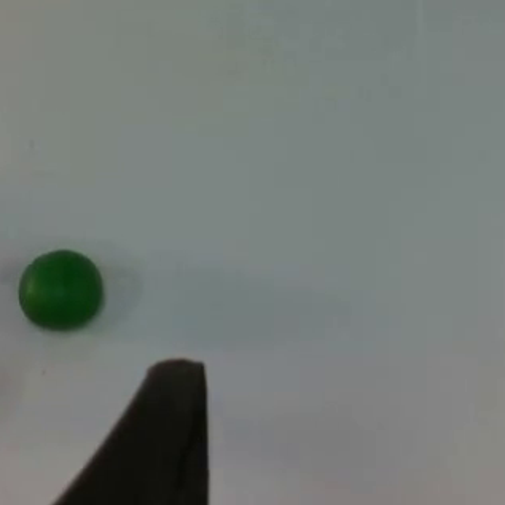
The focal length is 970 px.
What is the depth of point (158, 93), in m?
0.637
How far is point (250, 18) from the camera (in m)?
0.681
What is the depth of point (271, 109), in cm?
62.7
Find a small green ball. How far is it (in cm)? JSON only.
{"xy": [59, 284], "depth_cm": 50.5}
